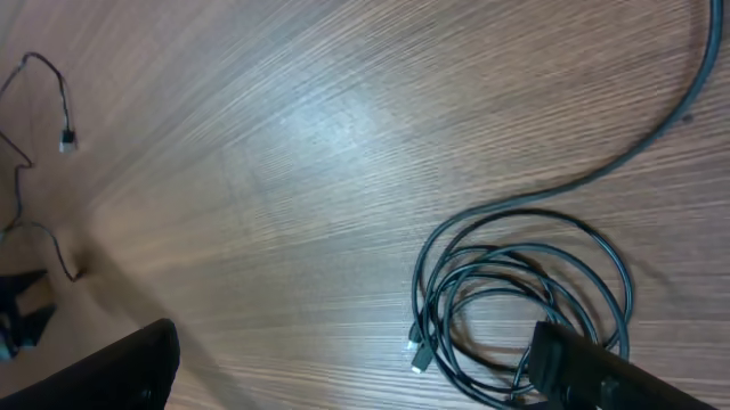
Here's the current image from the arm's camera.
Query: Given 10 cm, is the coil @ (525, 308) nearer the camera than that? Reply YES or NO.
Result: NO
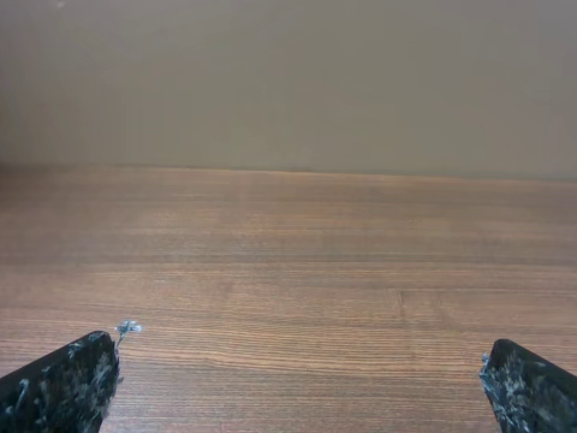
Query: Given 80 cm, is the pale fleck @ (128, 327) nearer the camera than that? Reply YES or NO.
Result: YES
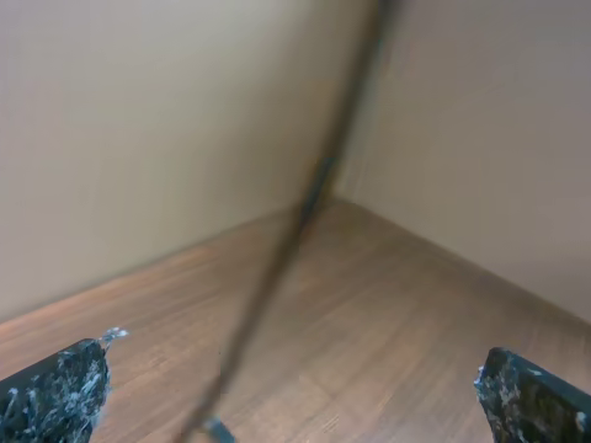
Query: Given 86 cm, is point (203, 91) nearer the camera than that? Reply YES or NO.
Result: YES
